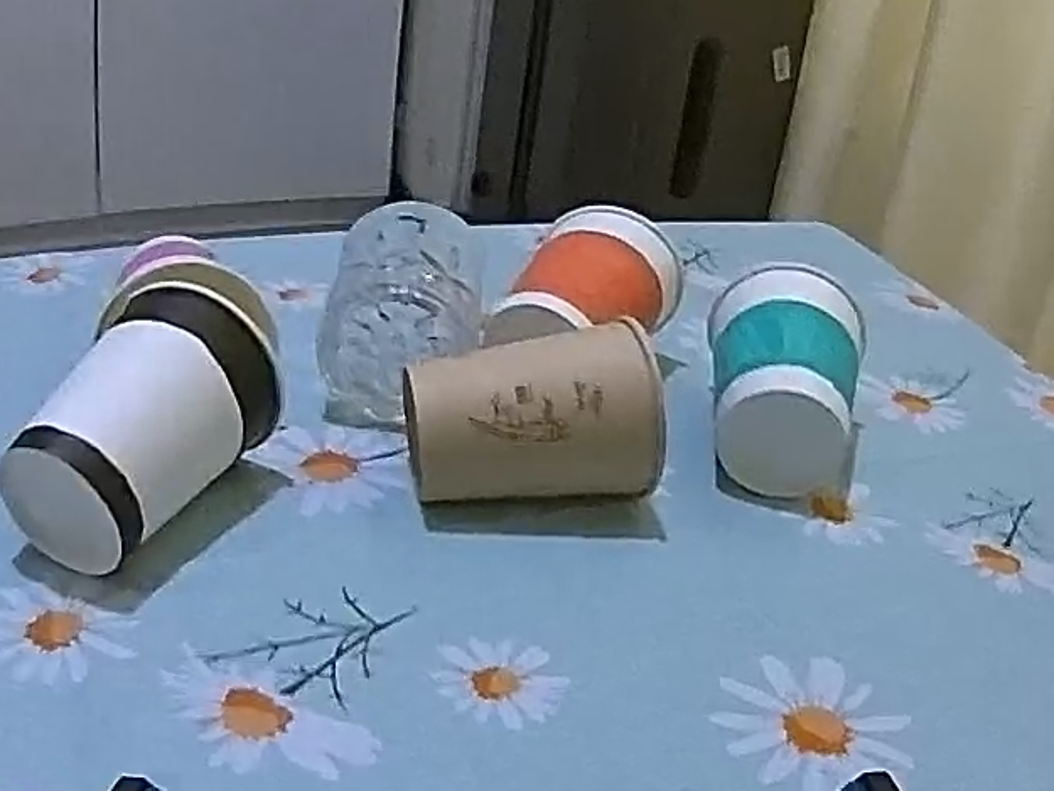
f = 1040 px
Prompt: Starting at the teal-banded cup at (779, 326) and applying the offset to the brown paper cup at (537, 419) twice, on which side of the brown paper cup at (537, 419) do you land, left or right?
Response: left

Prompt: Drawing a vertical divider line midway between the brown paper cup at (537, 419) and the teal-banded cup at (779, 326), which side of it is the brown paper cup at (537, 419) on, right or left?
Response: left

